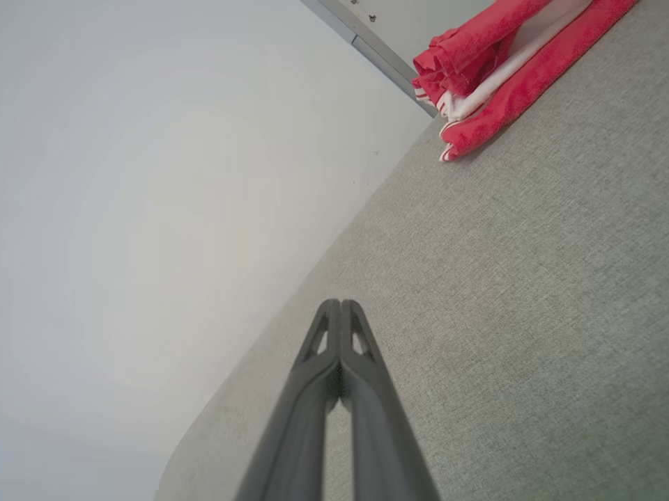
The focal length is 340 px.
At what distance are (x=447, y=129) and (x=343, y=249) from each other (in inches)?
6.51

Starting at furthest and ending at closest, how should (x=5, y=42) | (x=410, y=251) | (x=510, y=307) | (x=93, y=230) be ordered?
(x=93, y=230) → (x=5, y=42) → (x=410, y=251) → (x=510, y=307)

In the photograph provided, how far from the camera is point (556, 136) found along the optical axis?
19.6 centimetres

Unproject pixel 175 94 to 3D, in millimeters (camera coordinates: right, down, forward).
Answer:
(-236, -231, 505)

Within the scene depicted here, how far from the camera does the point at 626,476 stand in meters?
0.107

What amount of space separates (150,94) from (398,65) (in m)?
0.375

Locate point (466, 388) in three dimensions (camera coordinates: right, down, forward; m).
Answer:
(0.065, 0.068, 0.168)

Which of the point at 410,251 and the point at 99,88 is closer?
the point at 410,251

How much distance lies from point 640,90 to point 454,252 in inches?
4.91

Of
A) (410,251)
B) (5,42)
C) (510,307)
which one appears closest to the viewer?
(510,307)

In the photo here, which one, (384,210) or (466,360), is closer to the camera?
(466,360)

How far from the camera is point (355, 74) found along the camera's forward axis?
0.516 m

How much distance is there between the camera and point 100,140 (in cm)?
52.4

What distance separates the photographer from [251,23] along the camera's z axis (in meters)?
0.468

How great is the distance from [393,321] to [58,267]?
2.058 feet

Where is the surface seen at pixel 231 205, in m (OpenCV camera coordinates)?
(-0.179, -0.078, 0.602)

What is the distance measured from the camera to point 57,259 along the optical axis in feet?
1.908

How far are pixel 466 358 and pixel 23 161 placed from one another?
0.661m

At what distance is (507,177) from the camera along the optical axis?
0.213 meters

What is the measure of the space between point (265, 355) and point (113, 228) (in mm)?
377

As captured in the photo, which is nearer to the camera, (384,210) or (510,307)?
(510,307)

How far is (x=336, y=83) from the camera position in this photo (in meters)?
0.520

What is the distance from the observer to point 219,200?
1.954 feet
